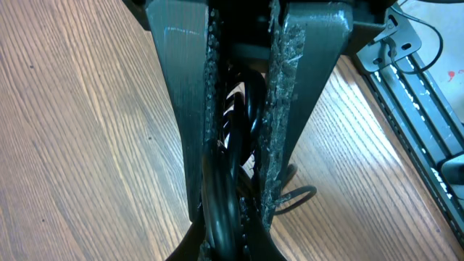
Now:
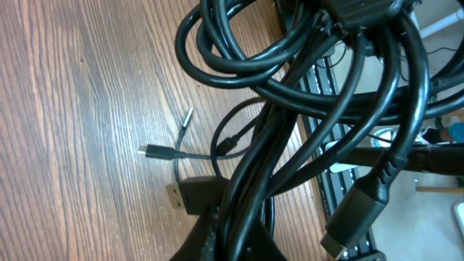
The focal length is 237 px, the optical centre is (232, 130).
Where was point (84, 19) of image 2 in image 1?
[142, 99]
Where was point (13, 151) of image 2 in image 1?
[119, 233]
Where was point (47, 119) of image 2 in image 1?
[137, 200]
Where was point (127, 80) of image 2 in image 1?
hidden
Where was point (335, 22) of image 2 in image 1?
moved
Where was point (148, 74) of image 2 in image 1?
hidden
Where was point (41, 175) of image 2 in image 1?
[145, 252]
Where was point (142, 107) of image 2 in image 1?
hidden
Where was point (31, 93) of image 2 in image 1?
[119, 180]
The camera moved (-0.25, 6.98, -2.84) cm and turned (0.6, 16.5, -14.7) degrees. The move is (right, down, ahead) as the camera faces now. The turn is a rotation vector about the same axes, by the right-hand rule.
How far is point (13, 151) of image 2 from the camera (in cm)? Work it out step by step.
Same point in image 1: (119, 233)
Lens distortion: small
Without the rotation = (119, 233) rotated by (-0.6, -16.5, 14.7) degrees = (-13, 211)
Disparity in y = 211 - 151 = 60 px
Pixels from centre = 211 - 130 = 81 px
Depth = (focal length · move down - pixels from centre · move ahead) / disparity = (237 · 6.98 - 81 · (-2.84)) / 60 = (1654.26 - (-230.04)) / 60 = 1884.3 / 60 = 31.4 cm
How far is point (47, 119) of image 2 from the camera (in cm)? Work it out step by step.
Same point in image 1: (137, 200)
Lens distortion: small
Without the rotation = (137, 200) rotated by (-0.6, -16.5, 14.7) degrees = (25, 175)
Disparity in y = 175 - 119 = 56 px
Pixels from centre = 175 - 130 = 45 px
Depth = (focal length · move down - pixels from centre · move ahead) / disparity = (237 · 6.98 - 45 · (-2.84)) / 56 = (1654.26 - (-127.8)) / 56 = 1782.06 / 56 = 31.8 cm
